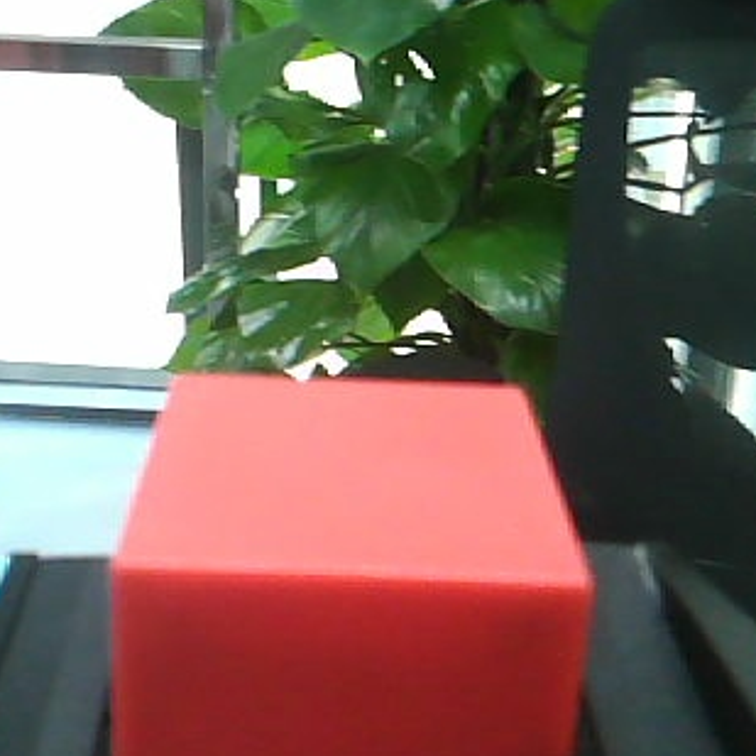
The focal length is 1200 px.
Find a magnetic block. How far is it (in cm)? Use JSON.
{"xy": [353, 578], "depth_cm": 8.1}
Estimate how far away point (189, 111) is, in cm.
138.9
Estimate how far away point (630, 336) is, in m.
0.833
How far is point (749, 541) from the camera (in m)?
0.825
